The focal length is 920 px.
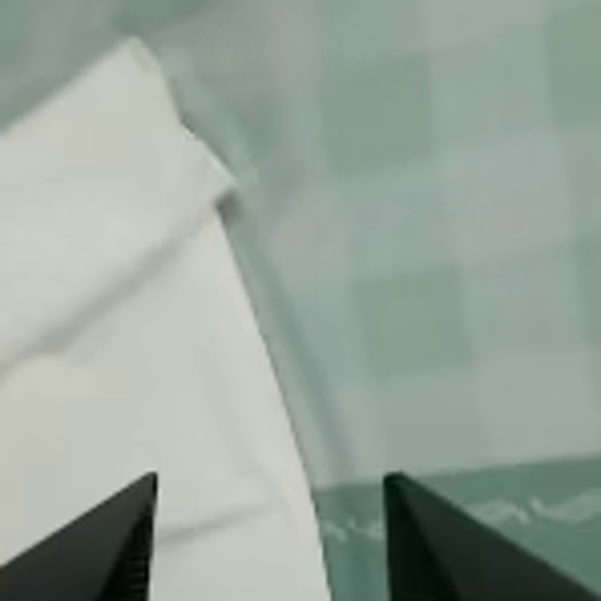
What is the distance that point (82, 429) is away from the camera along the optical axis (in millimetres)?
403

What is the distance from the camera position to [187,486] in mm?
389

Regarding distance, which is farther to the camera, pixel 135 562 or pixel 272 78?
pixel 272 78

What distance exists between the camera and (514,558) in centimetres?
15.0

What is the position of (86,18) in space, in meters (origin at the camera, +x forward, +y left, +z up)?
(0.379, 0.088, 0.116)

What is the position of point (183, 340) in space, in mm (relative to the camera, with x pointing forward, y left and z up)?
(382, 49, -17)

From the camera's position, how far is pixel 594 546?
340 millimetres

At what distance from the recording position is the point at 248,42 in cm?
35.9

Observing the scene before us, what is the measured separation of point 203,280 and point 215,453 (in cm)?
7.3

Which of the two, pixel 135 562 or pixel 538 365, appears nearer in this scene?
pixel 135 562

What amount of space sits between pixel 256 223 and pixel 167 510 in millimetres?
130

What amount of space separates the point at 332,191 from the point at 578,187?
89 millimetres

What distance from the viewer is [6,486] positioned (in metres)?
0.420

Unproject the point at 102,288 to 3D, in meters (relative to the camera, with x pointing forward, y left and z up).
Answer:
(0.391, 0.084, 0.005)

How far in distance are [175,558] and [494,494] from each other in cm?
14.1

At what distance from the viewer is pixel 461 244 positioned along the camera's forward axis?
342mm

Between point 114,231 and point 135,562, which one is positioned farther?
point 114,231

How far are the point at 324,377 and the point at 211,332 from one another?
51mm

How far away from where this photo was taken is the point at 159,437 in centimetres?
39.1

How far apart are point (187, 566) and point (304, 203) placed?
164 millimetres

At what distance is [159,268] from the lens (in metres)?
0.382
